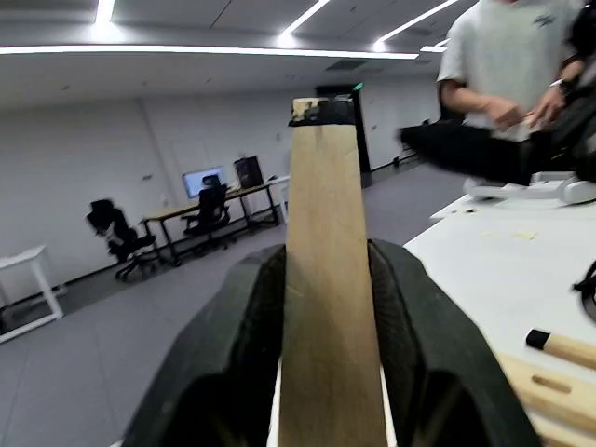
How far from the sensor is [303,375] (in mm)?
79

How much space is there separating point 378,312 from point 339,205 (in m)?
0.04

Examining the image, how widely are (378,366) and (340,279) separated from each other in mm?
26

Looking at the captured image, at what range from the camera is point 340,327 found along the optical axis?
83 millimetres

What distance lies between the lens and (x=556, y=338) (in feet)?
1.05

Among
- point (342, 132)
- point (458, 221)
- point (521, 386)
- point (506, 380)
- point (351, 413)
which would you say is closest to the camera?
point (506, 380)

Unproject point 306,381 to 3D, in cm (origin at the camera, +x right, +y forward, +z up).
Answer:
(-0.2, 7.8, -4.0)

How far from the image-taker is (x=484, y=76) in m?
1.00

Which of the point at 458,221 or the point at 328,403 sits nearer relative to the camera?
the point at 328,403

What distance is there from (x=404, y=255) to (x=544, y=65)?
1279mm

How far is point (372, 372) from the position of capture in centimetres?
7.8

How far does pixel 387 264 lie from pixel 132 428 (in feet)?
0.20

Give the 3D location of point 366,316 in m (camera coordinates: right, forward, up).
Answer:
(0.016, 0.083, -0.023)

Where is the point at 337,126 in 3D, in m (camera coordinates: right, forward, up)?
(0.010, 0.109, 0.043)

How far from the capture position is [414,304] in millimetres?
62

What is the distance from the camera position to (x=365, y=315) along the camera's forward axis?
3.28 inches

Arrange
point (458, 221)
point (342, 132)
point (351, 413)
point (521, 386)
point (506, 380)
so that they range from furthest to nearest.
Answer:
point (458, 221), point (521, 386), point (342, 132), point (351, 413), point (506, 380)

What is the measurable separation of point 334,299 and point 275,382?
2.8 centimetres

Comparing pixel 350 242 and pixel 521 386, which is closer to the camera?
pixel 350 242

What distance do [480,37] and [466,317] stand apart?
128.8cm

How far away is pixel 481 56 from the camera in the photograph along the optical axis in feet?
3.24

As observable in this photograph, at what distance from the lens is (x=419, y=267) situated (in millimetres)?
72

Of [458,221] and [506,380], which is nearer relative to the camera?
[506,380]
